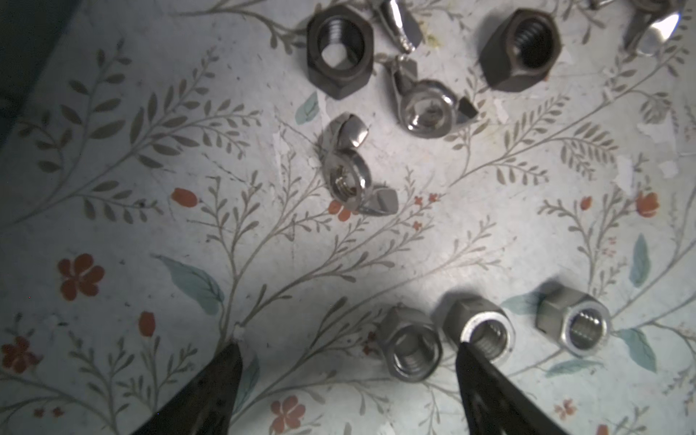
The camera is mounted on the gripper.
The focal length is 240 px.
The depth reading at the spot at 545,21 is 9 centimeters.
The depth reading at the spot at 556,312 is 10 centimeters.
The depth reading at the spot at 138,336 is 9 centimeters.
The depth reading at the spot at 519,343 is 11 centimeters.
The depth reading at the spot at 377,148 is 10 centimeters.
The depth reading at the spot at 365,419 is 11 centimeters.
